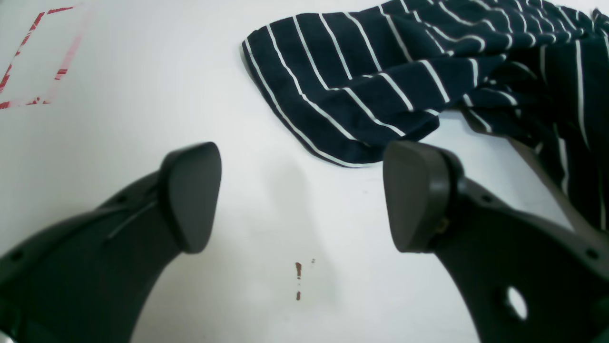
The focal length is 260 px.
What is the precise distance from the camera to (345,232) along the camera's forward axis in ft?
0.620

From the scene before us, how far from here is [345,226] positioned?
19.1 centimetres

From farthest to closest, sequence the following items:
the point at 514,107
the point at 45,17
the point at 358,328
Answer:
the point at 45,17, the point at 514,107, the point at 358,328

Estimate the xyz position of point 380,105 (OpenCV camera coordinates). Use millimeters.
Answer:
(57, -55, 207)

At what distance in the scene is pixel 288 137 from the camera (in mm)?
226

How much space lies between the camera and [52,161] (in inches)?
8.47

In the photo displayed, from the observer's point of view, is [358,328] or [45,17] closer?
[358,328]

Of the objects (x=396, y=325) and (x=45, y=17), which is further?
(x=45, y=17)

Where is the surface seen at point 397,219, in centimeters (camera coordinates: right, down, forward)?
(3.0, 1.6, 8.9)

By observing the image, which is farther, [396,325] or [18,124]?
[18,124]

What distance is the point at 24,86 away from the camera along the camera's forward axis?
0.253 metres

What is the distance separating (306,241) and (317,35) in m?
0.201

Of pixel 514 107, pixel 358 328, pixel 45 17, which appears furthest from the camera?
pixel 45 17

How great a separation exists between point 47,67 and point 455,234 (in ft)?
1.280

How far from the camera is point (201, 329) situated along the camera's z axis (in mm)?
161

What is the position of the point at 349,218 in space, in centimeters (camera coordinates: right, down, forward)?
(3.0, 3.3, 19.4)

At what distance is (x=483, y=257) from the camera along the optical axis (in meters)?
0.066

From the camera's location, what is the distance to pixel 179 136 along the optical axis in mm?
227

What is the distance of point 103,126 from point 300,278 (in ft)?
0.722

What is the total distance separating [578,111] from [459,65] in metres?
0.095

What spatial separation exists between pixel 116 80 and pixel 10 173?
0.386ft

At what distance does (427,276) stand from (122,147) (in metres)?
0.263

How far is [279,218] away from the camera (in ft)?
0.635
